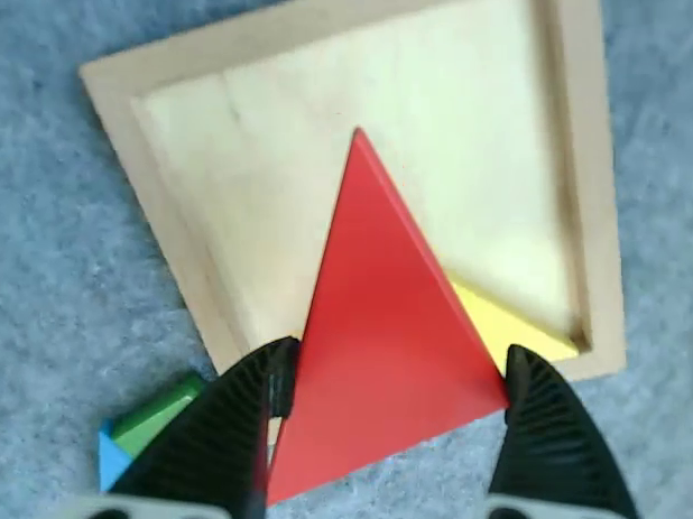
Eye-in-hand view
The distance from the camera to the square wooden tray at (248,146) is 134mm.
Of pixel (120,437) and pixel (297,47), the one in front from the camera's view is pixel (297,47).
From where the picture was taken, the large red triangle at (382,314) is about 107mm away.
The direct distance between the square wooden tray at (248,146) and the large red triangle at (382,314) works out to 60mm.
Pixel (413,206) sits 140mm from the camera.
Pixel (297,47) lies at a distance from pixel (211,116) of about 29mm.
